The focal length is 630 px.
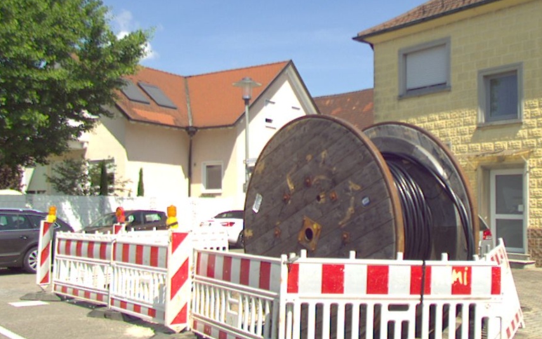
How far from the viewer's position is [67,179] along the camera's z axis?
24.1 metres

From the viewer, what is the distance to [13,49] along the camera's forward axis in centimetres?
1624

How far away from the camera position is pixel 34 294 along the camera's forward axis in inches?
448

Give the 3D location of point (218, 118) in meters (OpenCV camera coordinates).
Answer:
(-2.40, -2.23, 28.78)

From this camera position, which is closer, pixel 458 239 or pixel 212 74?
pixel 458 239

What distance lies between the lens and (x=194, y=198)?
2949 cm

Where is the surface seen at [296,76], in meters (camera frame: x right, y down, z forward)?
(1.25, -4.54, 31.86)

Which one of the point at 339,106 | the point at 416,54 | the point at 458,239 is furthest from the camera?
the point at 339,106

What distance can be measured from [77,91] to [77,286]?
33.3ft

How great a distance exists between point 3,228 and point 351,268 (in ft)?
38.8

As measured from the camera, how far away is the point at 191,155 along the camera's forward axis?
97.5ft

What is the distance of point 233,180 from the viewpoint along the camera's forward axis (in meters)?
28.3

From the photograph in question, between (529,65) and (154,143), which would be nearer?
(529,65)

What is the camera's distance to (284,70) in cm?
3102

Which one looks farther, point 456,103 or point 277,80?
point 277,80

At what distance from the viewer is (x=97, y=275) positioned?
929cm

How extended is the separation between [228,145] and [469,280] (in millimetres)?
23369

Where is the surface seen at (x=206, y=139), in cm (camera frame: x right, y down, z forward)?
(-296, -131, 2923)

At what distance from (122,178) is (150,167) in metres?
1.64

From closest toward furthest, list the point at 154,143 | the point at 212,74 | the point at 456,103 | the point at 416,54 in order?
1. the point at 456,103
2. the point at 416,54
3. the point at 154,143
4. the point at 212,74

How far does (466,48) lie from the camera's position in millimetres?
16943

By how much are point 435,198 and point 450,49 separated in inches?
457

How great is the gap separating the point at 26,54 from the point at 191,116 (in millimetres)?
14088
